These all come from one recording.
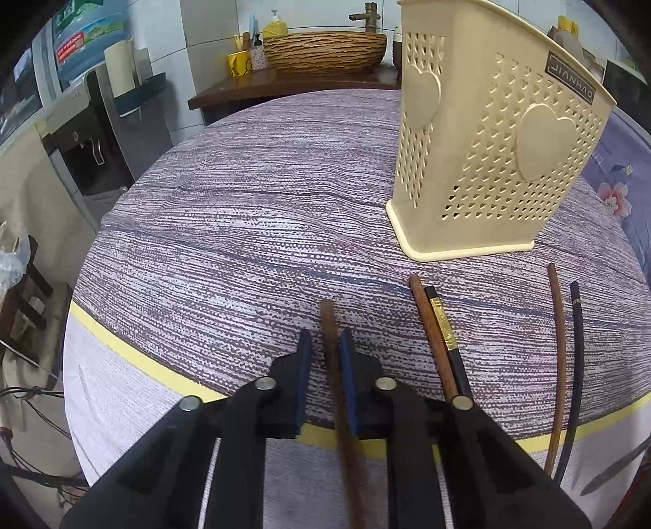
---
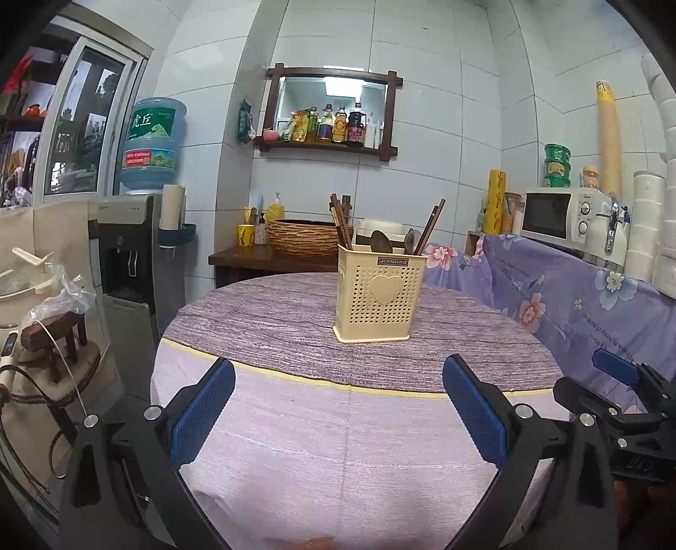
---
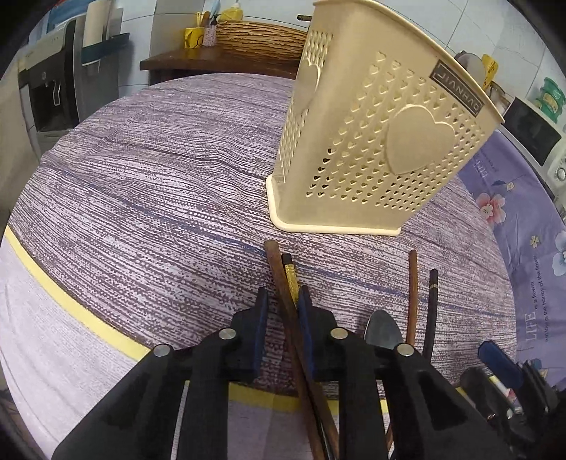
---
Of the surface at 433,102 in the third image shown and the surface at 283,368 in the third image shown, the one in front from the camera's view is the surface at 433,102 in the third image shown.
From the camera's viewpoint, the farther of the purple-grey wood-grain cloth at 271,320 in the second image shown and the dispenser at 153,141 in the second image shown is the dispenser.
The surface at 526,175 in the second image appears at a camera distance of 102.9 centimetres.
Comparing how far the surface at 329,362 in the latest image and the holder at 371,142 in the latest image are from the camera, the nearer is the surface at 329,362 in the latest image.
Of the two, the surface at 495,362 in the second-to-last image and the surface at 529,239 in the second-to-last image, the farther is the surface at 529,239 in the second-to-last image.
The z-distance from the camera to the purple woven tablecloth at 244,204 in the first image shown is 19.3 centimetres.
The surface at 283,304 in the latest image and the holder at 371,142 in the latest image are 10.6 centimetres apart.
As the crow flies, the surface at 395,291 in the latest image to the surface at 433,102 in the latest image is 14.1 centimetres.
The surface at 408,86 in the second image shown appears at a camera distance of 115.4 centimetres.
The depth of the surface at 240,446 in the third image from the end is 5.1 centimetres.
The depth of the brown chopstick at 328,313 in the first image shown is 13.6 centimetres.
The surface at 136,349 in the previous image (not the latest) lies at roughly 83.7 centimetres from the camera.
